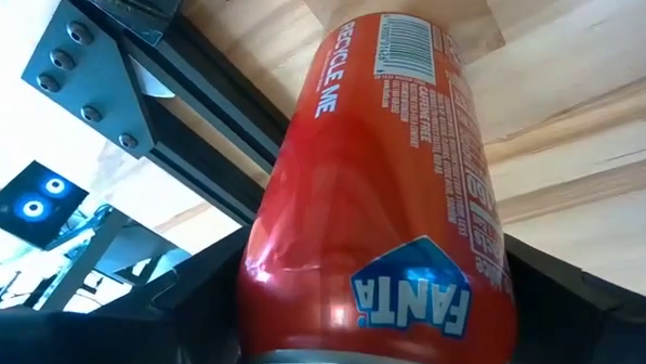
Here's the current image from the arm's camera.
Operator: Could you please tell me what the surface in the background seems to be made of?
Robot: It seems to be made of light-coloured wood with a visible grain.
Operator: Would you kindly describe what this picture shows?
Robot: A reddish-orange Fanta can appears upside down close to the camera between dark gripper parts, with a wooden surface, black metal framing and a dark box with two glowing blue-ringed circles in the background.
Operator: Tell me the distance from the viewpoint to the red soda can located at (x=384, y=187). Round it. Say it as you would aloud.
Robot: Three inches
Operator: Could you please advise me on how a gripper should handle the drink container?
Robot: Hold it around its sides with a gentle, even grip, as squeezing too hard could dent it.
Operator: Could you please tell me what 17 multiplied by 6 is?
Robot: 17 multiplied by 6 is 102.
